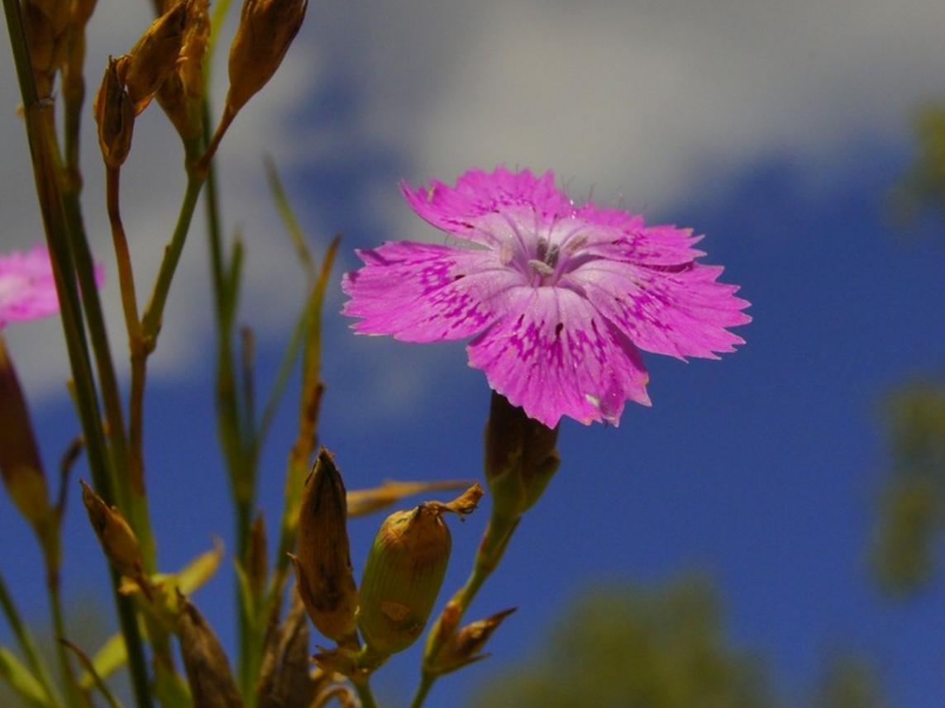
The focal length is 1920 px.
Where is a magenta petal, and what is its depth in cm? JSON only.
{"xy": [665, 306], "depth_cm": 14.4}
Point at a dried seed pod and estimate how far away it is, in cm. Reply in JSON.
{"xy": [326, 553], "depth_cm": 12.4}
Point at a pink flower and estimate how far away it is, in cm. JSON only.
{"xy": [545, 294], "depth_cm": 14.1}
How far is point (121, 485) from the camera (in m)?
0.134
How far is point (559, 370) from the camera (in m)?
0.133
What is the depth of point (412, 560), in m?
0.126
